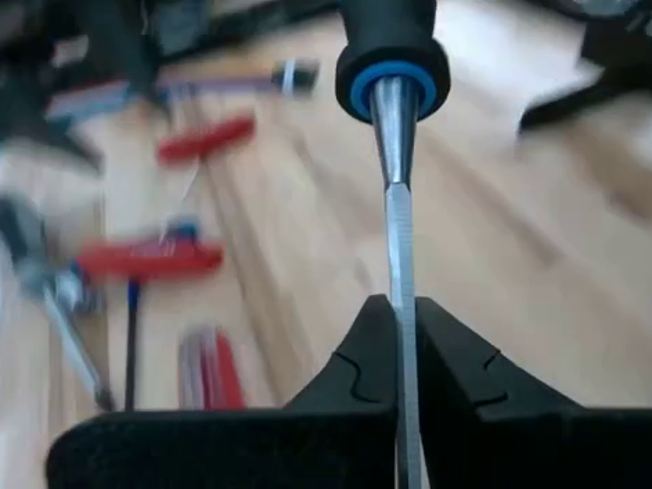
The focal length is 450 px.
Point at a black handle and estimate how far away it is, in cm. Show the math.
Location: (13, 220)
Edges: (0, 239), (35, 213)
Apparent span = sqrt((35 - 0)^2 + (239 - 213)^2) = 44 px
Real span ≈ 2.5 cm
Depth = focal length * real span / apparent span = 450 * 2.5 / 44 = 25.6 cm
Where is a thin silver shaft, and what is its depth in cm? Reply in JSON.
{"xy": [393, 96], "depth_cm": 10.2}
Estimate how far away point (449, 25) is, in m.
0.433
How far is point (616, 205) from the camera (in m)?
0.247
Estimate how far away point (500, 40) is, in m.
0.396
